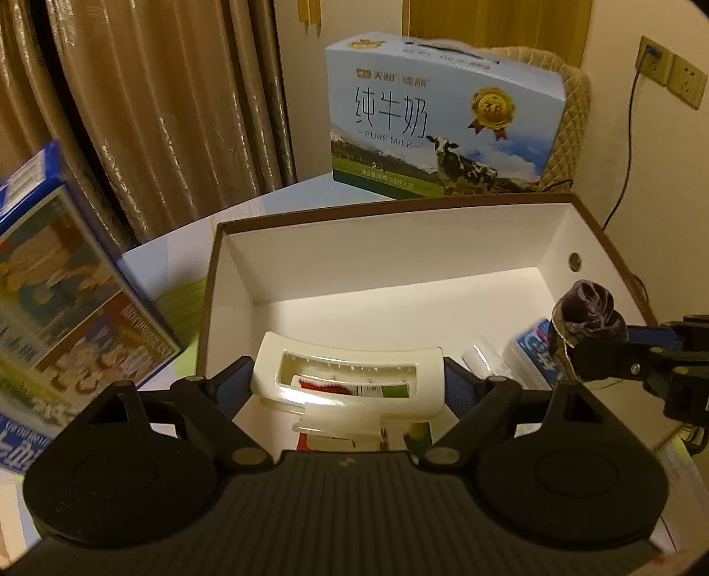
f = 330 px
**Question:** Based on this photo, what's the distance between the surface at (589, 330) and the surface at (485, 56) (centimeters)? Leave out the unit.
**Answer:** 32.8

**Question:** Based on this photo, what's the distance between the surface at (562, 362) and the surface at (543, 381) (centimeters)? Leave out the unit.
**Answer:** 12.4

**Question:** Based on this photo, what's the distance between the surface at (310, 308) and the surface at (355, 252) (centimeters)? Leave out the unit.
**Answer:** 8.0

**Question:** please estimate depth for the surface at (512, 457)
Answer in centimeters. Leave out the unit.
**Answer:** 5.4

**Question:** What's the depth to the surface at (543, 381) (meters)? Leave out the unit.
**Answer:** 0.247

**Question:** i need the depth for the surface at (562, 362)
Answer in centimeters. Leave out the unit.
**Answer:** 14.7

